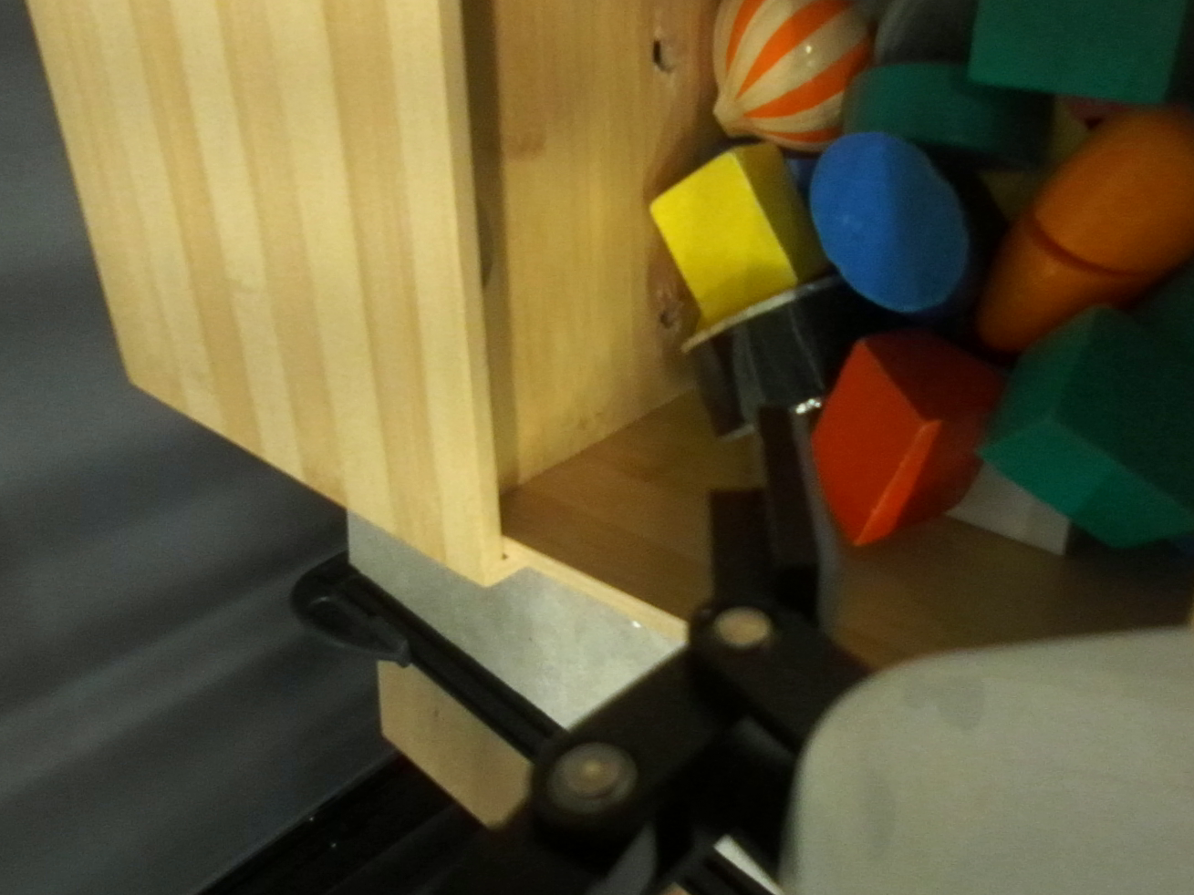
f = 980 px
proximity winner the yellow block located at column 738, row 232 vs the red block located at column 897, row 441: red block
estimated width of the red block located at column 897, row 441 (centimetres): 4
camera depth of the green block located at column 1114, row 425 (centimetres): 20
